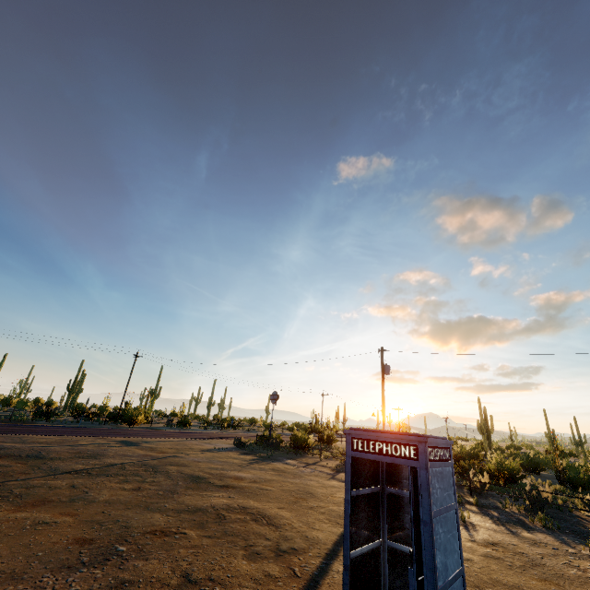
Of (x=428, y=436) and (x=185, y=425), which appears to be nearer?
(x=428, y=436)

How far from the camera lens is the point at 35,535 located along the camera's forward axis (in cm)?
632

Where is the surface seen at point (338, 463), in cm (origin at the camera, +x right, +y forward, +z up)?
(318, 2142, -1222)

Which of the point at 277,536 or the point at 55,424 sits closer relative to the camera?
the point at 277,536

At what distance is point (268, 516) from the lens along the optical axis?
872 cm

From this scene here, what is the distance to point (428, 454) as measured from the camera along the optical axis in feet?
10.4

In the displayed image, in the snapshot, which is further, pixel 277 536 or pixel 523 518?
pixel 523 518

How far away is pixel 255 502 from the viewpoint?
392 inches

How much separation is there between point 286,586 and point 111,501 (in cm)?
641

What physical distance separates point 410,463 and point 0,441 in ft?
70.8

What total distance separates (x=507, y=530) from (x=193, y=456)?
1473 cm

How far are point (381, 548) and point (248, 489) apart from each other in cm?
920

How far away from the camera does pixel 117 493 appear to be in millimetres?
9508

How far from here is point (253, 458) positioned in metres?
19.0

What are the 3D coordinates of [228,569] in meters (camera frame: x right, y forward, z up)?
(-1.28, 5.66, -5.27)

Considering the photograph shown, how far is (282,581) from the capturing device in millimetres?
5457

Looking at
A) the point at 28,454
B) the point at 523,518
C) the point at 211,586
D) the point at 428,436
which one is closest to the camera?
the point at 428,436

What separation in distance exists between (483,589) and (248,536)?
512 cm

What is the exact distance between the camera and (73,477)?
10.8 meters

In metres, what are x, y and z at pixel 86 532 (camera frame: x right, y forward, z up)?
(-4.71, 6.66, -5.36)

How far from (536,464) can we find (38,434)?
39.0 meters

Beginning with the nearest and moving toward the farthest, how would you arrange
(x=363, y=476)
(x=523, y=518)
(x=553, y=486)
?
(x=363, y=476)
(x=523, y=518)
(x=553, y=486)

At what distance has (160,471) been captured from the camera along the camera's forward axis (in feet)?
41.7
